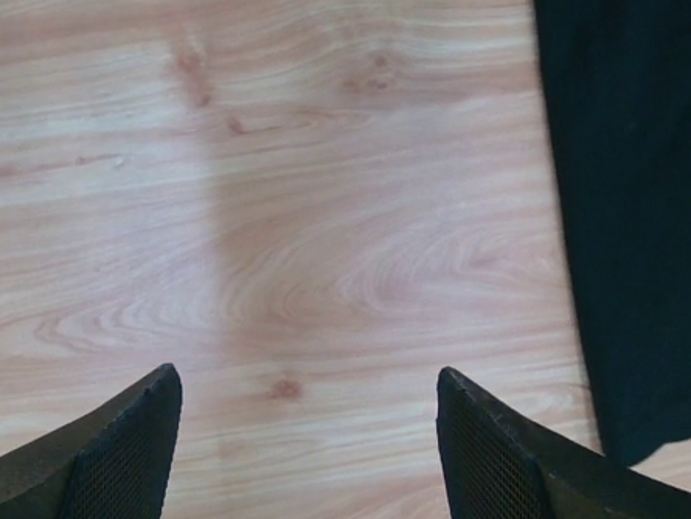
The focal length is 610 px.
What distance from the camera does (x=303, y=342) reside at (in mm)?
326

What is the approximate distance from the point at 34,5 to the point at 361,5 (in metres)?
0.151

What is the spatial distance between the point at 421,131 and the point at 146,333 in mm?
176

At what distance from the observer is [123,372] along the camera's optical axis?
313 millimetres

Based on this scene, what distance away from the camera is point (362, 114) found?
1.013 feet

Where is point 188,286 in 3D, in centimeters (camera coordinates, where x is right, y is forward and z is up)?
(-8.1, 31.0, -1.4)

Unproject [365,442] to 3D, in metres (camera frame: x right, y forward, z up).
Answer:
(0.011, 0.343, -0.105)

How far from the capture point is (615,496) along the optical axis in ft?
0.240

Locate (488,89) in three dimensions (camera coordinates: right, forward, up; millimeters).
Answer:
(72, 317, 86)

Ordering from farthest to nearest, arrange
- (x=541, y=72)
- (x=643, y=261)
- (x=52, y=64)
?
1. (x=643, y=261)
2. (x=541, y=72)
3. (x=52, y=64)

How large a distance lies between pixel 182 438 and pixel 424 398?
0.138 m

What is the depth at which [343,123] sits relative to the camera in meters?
0.308

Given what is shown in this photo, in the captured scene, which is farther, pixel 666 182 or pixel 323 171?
pixel 666 182

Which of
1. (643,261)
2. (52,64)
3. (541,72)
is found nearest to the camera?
(52,64)

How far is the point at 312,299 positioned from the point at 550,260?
0.436 feet

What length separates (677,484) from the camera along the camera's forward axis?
1.259ft

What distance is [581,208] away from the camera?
0.336m

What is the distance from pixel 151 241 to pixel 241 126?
2.88 inches

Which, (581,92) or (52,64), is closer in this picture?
(52,64)

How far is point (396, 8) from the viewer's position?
0.302m

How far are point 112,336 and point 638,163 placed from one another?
295 mm

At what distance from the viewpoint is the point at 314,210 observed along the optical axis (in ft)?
1.029

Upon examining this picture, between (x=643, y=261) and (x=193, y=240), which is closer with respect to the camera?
(x=193, y=240)
